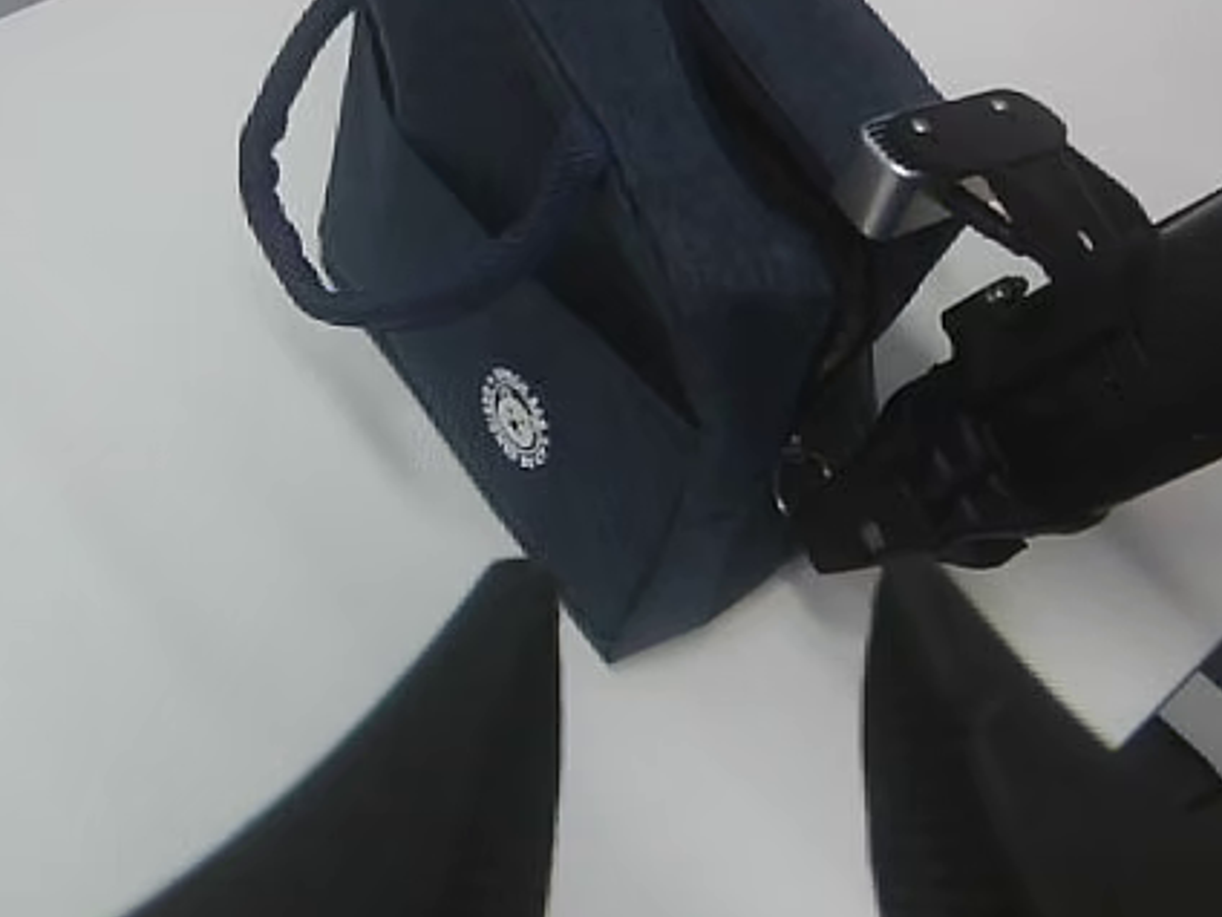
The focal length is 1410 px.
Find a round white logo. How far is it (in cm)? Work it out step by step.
Pixel: (520, 413)
Edge pixels: (499, 368), (533, 470)
Apparent size = √((533 − 499)² + (470 − 368)²) = 108 px
True size ≈ 3.5 cm
Distance = focal length × true size / apparent size = 1410 × 3.5 / 108 = 45.7 cm
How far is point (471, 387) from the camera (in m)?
0.458
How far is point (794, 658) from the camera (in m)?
0.478
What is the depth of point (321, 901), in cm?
7.1
